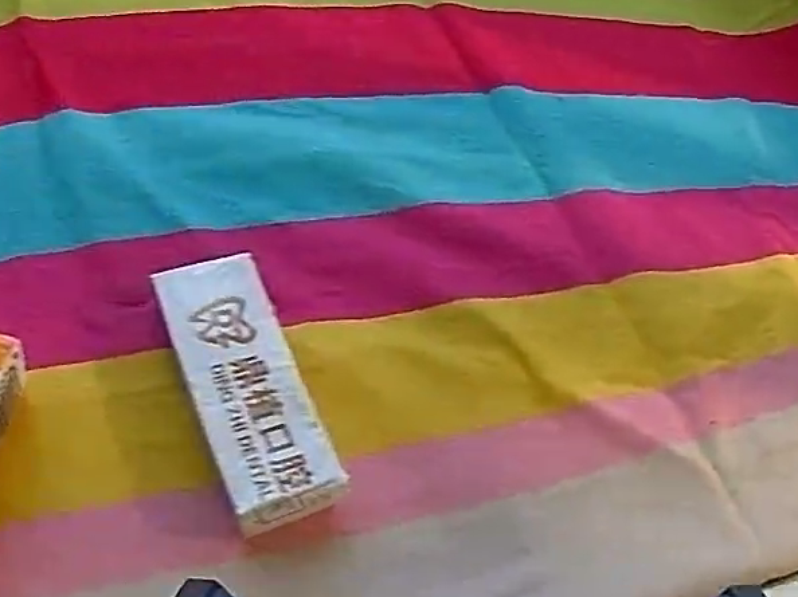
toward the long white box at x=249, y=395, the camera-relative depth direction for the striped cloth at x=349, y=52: closer
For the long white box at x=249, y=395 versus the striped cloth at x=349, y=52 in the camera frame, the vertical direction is down.
